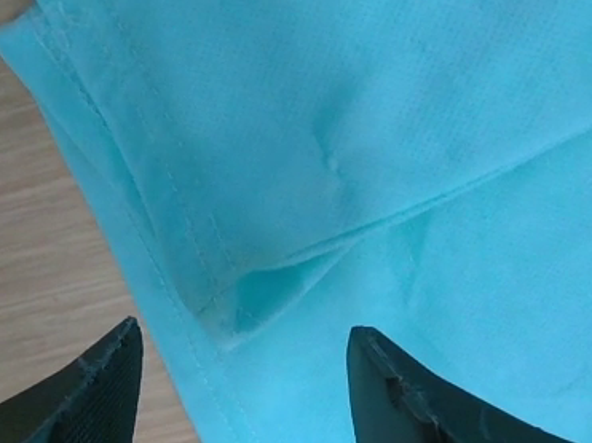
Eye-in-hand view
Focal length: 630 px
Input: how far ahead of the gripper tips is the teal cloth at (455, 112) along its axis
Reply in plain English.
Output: Looking down the gripper's axis, the fingertips are behind the teal cloth at (455, 112) by 5.5 cm.
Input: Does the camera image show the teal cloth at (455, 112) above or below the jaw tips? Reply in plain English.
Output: The teal cloth at (455, 112) appears above the jaw tips in the camera image.
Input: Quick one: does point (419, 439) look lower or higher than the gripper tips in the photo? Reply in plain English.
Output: Point (419, 439) is lower in the photo.
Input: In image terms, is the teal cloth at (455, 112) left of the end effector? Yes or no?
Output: No
